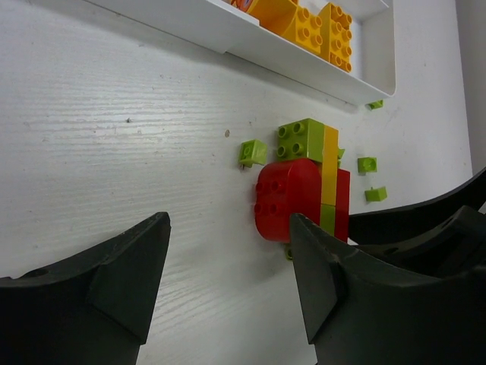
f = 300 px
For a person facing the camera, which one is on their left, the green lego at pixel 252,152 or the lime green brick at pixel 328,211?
the lime green brick

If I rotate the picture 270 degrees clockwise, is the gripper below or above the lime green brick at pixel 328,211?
below

